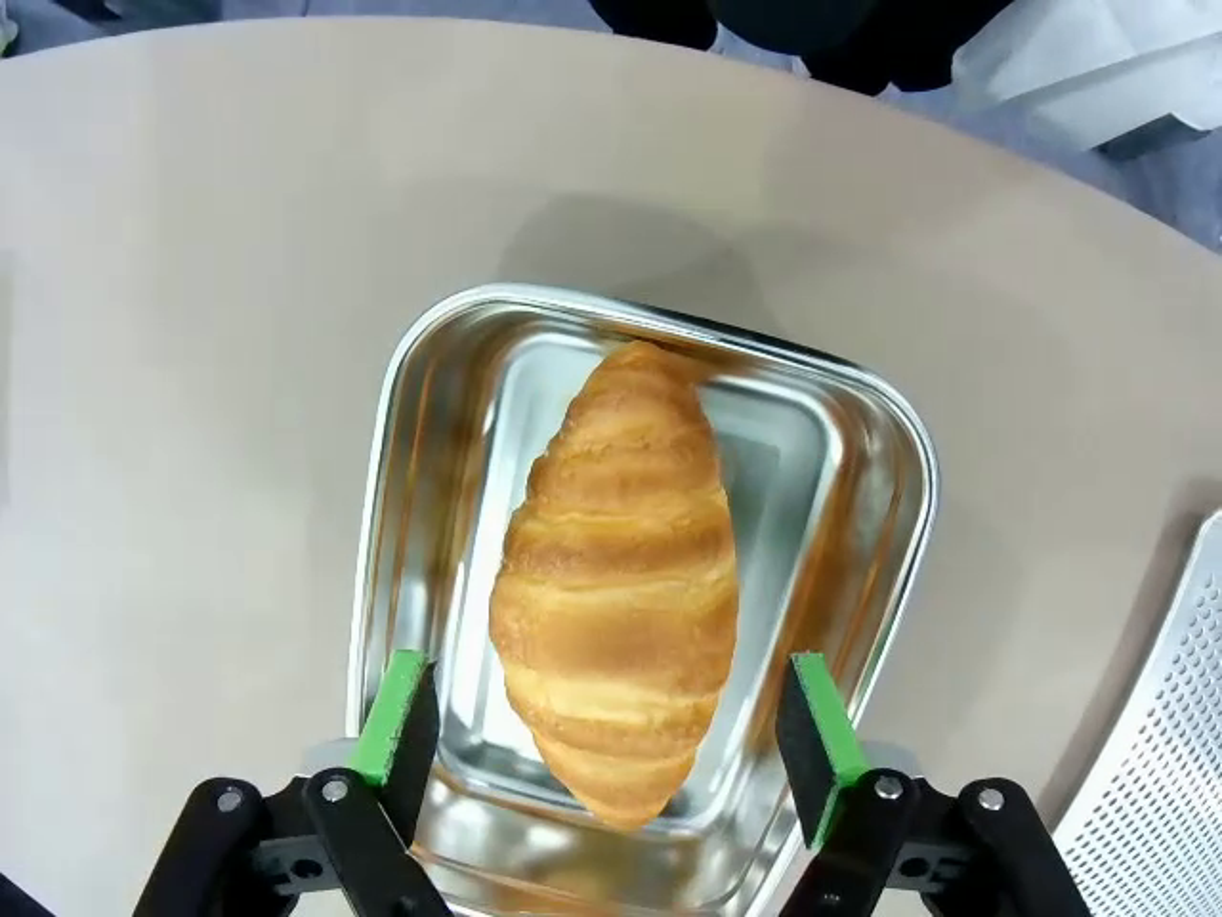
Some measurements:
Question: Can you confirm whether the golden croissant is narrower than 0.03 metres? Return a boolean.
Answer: False

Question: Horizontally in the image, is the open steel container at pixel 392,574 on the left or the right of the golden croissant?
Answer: Left

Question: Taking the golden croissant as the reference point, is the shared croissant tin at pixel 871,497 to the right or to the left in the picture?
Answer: Right

